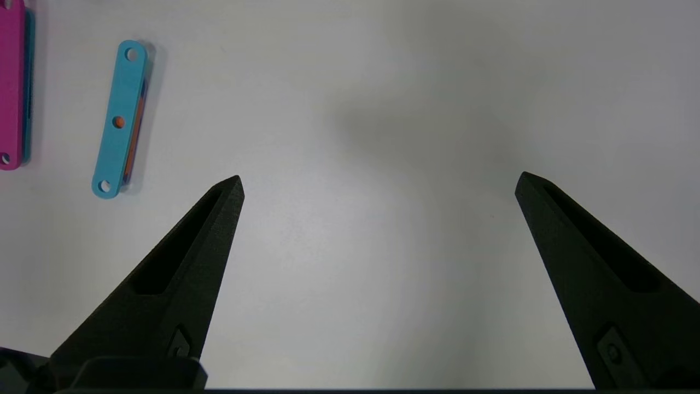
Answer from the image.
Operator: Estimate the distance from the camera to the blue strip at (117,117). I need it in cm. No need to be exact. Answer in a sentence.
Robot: It's about 27 cm away.
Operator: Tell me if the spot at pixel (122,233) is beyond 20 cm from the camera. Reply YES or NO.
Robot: YES.
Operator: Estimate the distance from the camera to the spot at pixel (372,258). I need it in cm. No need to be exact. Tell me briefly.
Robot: Estimated at 29 cm.
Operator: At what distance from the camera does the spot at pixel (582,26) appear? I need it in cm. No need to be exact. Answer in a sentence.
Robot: That's 26 cm.
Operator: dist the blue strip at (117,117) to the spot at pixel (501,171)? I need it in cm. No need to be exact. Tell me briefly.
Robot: Best guess: 30 cm.
